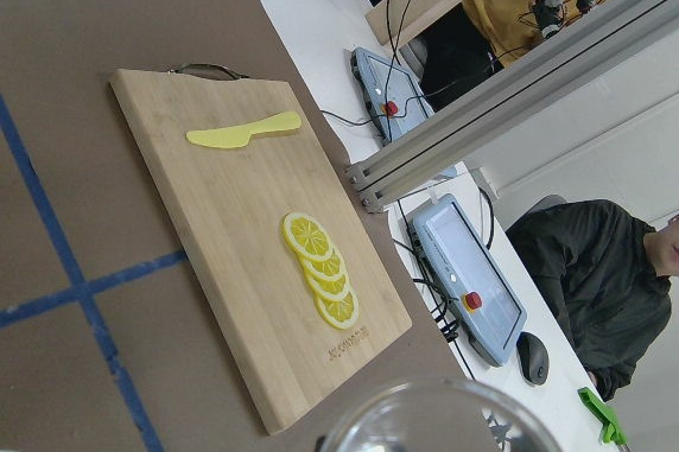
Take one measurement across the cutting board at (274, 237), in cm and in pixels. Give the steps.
True size: about 32.4 cm
Edge pixels: (201, 78), (342, 383)
Size in pixels = sqrt((342 - 201)^2 + (383 - 78)^2) = 336 px
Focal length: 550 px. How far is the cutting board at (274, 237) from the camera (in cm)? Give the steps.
Distance from the camera = focal length * true size / size in pixels = 550 * 32.4 / 336 = 53.0 cm
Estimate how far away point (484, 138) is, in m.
0.612
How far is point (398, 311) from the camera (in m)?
0.614
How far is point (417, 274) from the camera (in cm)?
92.4
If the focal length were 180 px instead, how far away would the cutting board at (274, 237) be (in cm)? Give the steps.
Distance from the camera = focal length * true size / size in pixels = 180 * 32.4 / 336 = 17.4 cm
